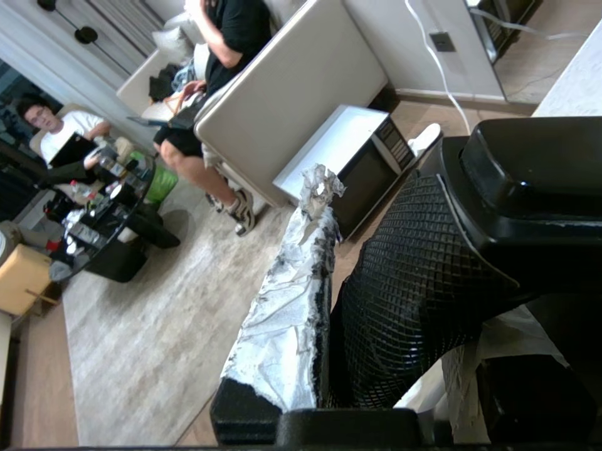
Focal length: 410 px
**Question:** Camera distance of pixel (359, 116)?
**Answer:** ~5.7 ft

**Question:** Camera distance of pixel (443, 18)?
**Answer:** ~4.6 ft

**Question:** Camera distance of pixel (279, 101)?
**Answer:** ~5.9 ft

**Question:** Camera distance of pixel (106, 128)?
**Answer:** ~12.8 ft

